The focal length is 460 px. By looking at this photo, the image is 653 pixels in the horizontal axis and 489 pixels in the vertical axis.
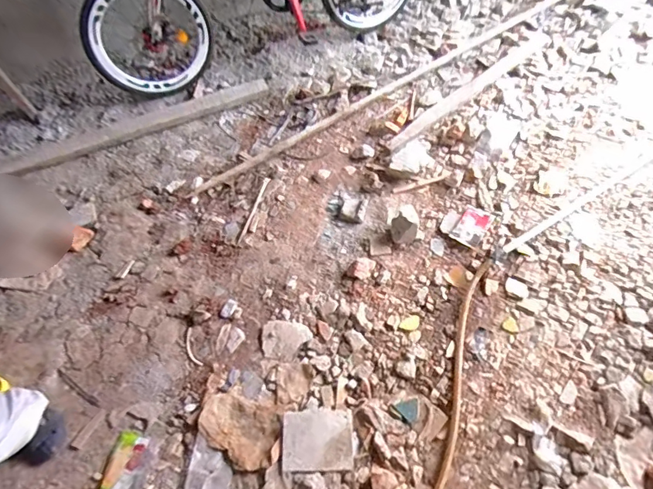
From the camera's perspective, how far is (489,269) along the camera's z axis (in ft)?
4.744

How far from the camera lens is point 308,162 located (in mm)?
1848

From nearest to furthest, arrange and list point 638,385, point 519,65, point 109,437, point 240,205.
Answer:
point 638,385 < point 109,437 < point 240,205 < point 519,65

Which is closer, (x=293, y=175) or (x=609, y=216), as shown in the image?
(x=609, y=216)

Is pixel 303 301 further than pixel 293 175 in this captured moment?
No

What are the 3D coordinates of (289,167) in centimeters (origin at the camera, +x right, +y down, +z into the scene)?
(-14.5, -30.9, 185.1)

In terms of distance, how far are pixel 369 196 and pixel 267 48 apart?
1.089 meters

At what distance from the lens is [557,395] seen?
1.211m

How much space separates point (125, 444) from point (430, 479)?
86.3 centimetres

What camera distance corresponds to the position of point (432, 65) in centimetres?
205.9

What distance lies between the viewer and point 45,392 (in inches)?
57.42

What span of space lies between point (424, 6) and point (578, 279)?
5.607ft

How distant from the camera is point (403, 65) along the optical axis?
208.0cm

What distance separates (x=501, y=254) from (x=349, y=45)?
133.6 cm

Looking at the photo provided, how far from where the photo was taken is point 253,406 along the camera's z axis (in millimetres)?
1348

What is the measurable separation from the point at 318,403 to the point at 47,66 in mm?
2020

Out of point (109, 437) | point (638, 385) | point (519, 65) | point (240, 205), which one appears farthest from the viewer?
point (519, 65)

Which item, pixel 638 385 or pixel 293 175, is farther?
pixel 293 175

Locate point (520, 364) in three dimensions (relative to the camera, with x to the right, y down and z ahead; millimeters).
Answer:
(560, 347, 1278)

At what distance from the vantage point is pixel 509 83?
1.917 metres

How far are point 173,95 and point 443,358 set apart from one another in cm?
168.8

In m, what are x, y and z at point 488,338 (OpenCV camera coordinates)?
(0.486, 0.282, 1.339)

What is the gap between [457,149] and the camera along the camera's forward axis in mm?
1762
